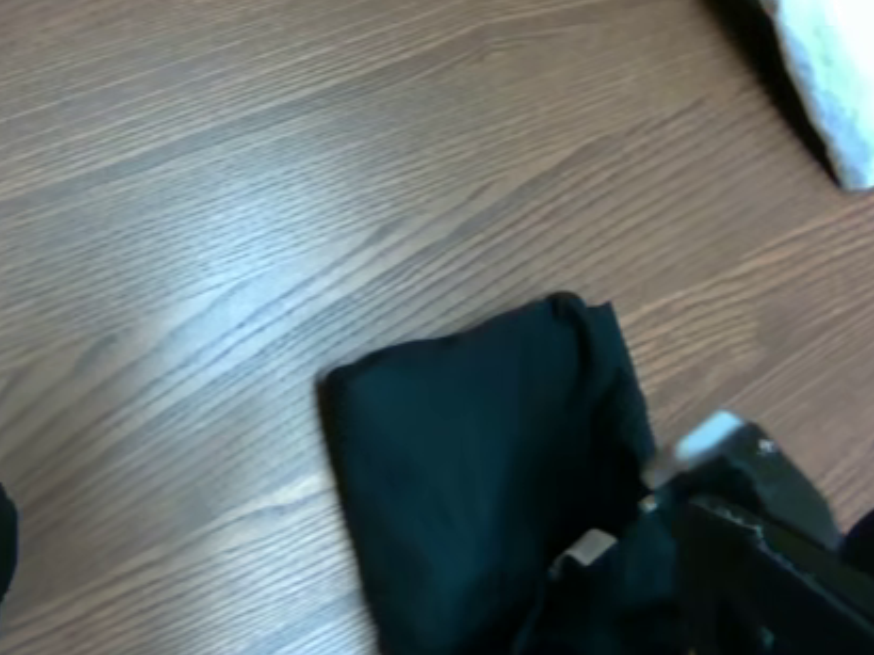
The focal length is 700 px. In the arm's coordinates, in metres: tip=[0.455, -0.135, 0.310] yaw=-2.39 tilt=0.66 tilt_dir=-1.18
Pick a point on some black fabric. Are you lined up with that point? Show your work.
Black fabric: at (487, 432)
Going straight down, the gripper lands at: (202, 416)
Gap right in the picture ≈ 0.164 m
Gap up in the picture ≈ -0.009 m
Picture right, in the arm's axes = (cos(yaw), sin(yaw)) = (cos(-2.39), sin(-2.39)) = (-0.731, -0.683)
Picture up, in the arm's axes = (-sin(yaw), cos(yaw)) = (0.683, -0.731)
Move = gap right × picture right + gap up × picture up = 0.164 × (-0.731, -0.683) + (-0.009) × (0.683, -0.731) = (-0.126, -0.105) m
Target = tip + move = (0.455, -0.135) + (-0.126, -0.105) = (0.329, -0.240) m
Length of the move = √((-0.126)² + (-0.105)²) = 0.164 m
Lined up (within 0.02 m)? 0.164 ≥ 0.02, so no
